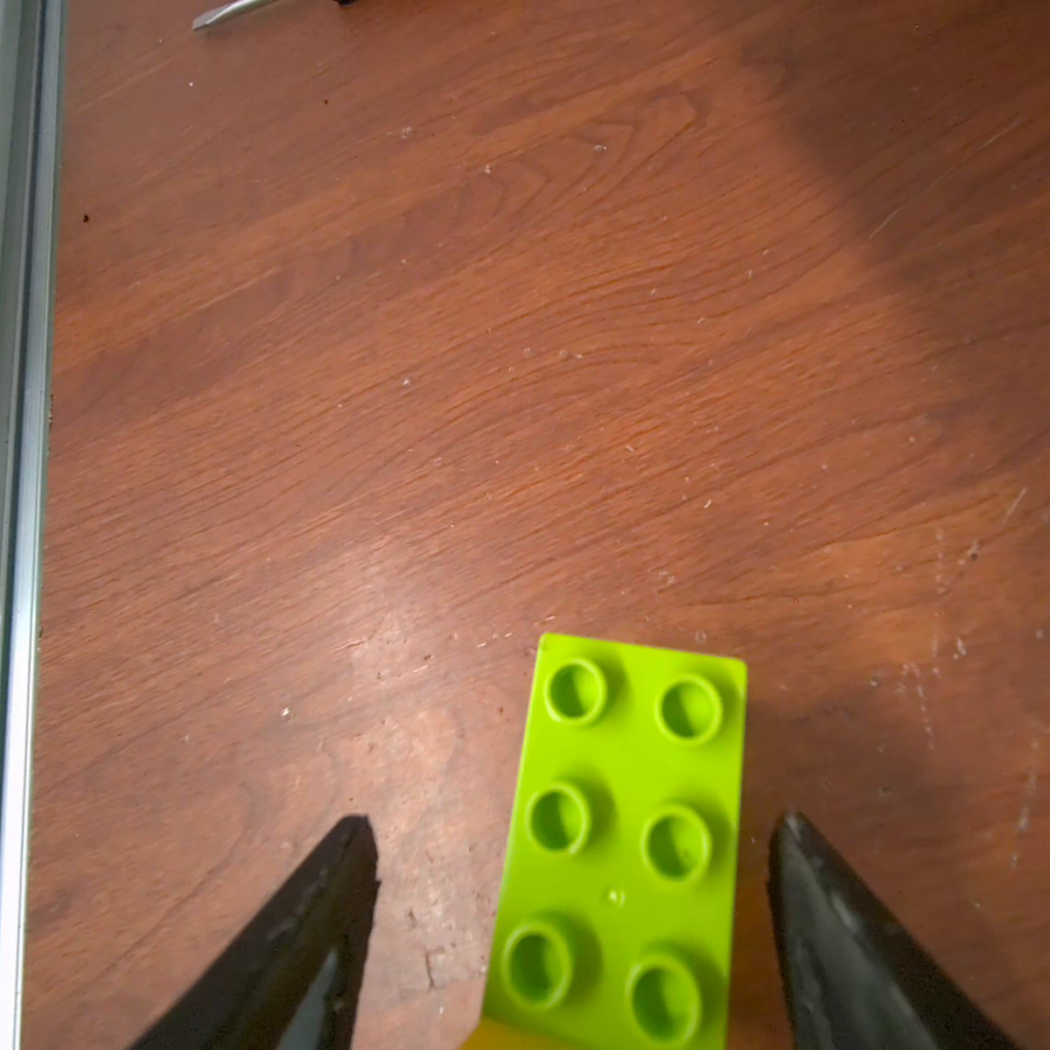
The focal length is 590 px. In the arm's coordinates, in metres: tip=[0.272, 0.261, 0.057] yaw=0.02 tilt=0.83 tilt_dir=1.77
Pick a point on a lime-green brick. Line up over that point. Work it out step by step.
Lime-green brick: pixel (627, 819)
Spot straight below the gripper: (578, 851)
Error right in the picture ≈ 0.009 m
Error up in the picture ≈ 0.006 m
Picture right, in the arm's axes = (cos(yaw), sin(yaw)) = (cos(0.02), sin(0.02)) = (1.000, 0.020)
Picture up, in the arm's axes = (-sin(yaw), cos(yaw)) = (-0.020, 1.000)
Move = error right * picture right + error up * picture up = 0.009 * (1.000, 0.020) + 0.006 * (-0.020, 1.000) = (0.009, 0.006) m
Goal = tip + move = (0.272, 0.261) + (0.009, 0.006) = (0.281, 0.267) m
Length of the move = sqrt(0.009^2 + 0.006^2) = 0.011 m
Lined up before moving (within 0.02 m)? 0.011 < 0.02, so yes
